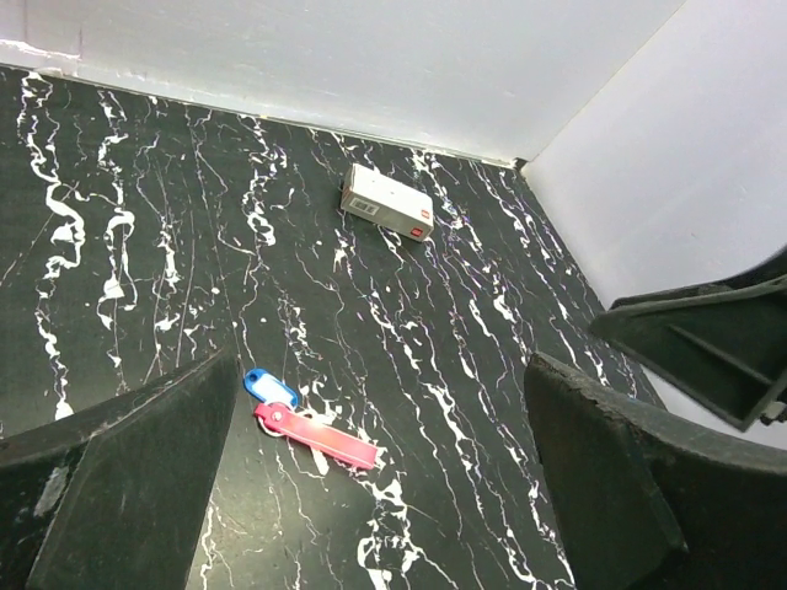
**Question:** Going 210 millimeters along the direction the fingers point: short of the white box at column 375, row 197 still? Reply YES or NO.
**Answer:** YES

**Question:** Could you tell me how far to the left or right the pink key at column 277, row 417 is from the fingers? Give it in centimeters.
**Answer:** 8.3 left

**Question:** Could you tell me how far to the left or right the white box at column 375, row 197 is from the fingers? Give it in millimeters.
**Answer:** 11 left

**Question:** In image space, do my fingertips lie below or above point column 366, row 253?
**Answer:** below

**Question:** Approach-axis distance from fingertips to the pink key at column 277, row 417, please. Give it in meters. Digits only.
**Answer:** 0.090

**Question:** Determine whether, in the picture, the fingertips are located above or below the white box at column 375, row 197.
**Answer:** below

